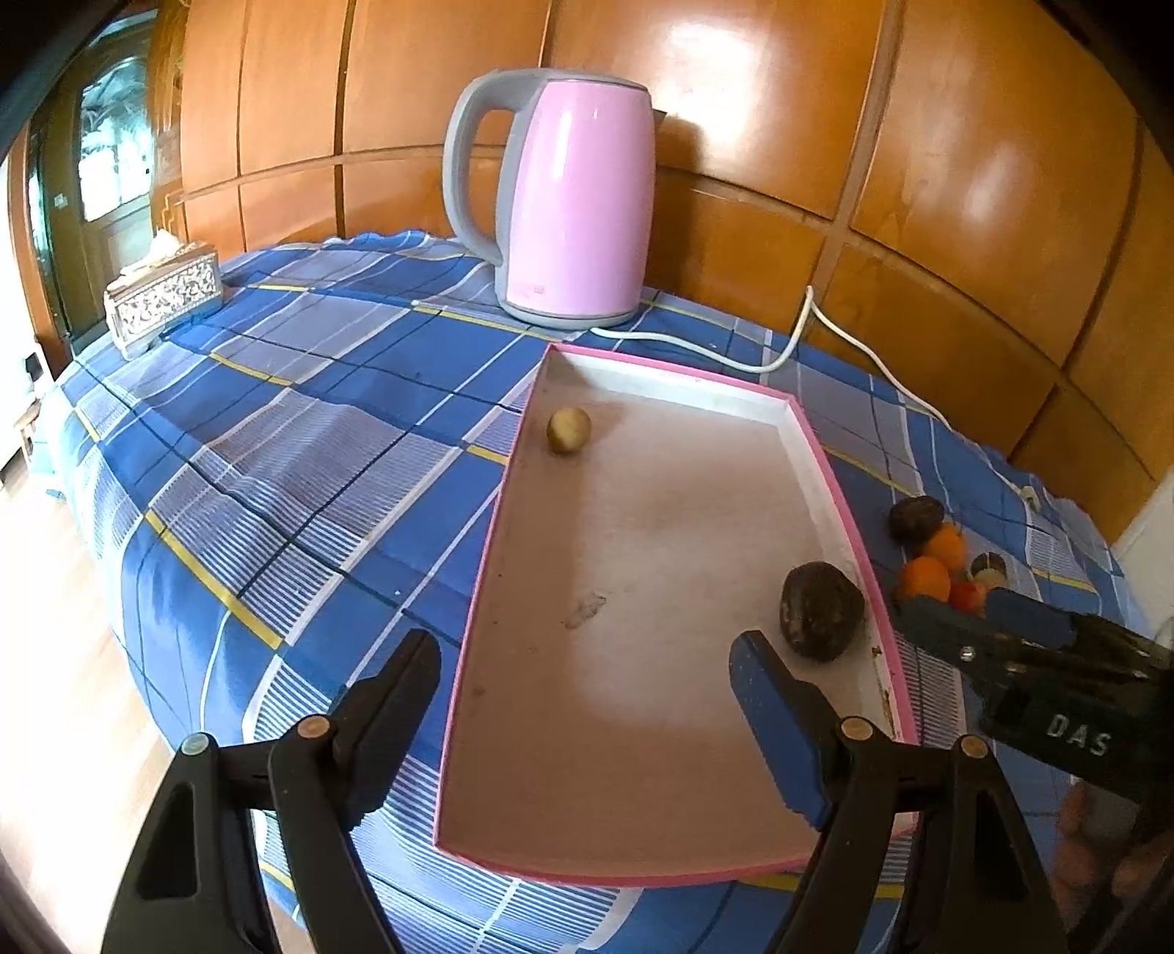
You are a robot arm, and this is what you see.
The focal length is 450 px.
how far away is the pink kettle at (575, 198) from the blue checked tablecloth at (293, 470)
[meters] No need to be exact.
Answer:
approx 0.29 m
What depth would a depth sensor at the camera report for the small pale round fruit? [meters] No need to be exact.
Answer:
It's roughly 0.25 m from the lens.
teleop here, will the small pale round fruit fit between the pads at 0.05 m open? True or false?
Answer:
true
